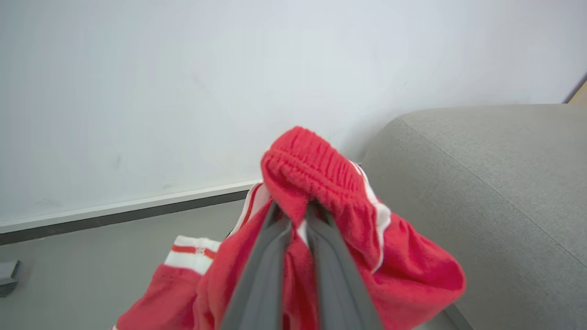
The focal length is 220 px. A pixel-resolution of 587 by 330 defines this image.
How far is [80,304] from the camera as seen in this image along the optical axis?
0.454 meters

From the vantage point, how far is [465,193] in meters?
0.416

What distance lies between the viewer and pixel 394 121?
581 mm

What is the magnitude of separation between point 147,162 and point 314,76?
45.8cm

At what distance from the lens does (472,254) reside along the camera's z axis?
40.3cm

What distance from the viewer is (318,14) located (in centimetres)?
46.2

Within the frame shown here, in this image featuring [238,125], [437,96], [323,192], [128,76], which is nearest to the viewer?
[323,192]

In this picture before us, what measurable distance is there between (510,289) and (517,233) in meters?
0.095

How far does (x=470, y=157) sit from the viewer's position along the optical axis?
437mm

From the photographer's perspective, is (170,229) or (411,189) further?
(170,229)

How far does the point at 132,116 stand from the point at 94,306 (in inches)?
16.34

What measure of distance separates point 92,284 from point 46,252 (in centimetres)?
16.8

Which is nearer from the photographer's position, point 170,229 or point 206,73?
point 206,73

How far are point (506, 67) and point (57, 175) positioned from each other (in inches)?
55.56

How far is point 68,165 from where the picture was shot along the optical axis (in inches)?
18.46

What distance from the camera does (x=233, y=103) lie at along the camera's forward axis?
0.520 meters

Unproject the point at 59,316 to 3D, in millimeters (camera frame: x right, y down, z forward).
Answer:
(-488, 295, 431)

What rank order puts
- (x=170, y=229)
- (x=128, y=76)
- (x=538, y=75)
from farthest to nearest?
1. (x=538, y=75)
2. (x=170, y=229)
3. (x=128, y=76)

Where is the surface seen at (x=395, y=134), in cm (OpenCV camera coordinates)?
(25.5, -10.0, 56.2)

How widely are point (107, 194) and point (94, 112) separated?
22.6 centimetres

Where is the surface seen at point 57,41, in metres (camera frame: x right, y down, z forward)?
(-0.386, -0.217, 0.338)

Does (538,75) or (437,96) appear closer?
(437,96)

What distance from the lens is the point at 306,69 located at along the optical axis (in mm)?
532
